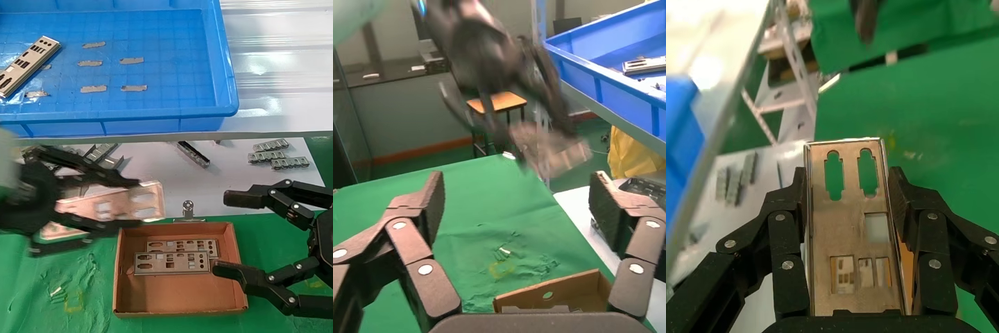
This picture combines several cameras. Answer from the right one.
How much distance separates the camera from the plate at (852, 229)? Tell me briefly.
Approximately 152 mm.

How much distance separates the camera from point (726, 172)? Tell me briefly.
Approximately 864 mm.

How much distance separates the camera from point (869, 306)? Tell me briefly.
Approximately 135 mm.

